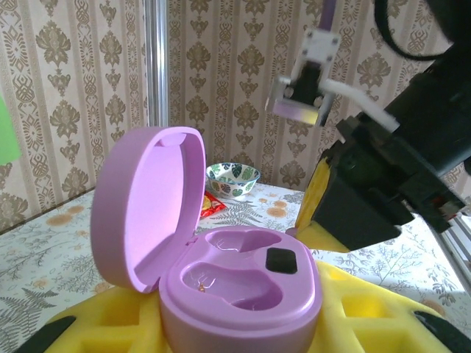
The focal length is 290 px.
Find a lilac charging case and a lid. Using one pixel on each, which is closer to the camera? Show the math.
Lilac charging case: pixel (224, 304), depth ≈ 5.8 cm
Lid: pixel (148, 198), depth ≈ 7.9 cm
Depths: 5.8 < 7.9
Closer to the camera: lilac charging case
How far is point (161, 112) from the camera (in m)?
0.802
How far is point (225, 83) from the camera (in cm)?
73.9
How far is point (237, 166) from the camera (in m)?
0.696
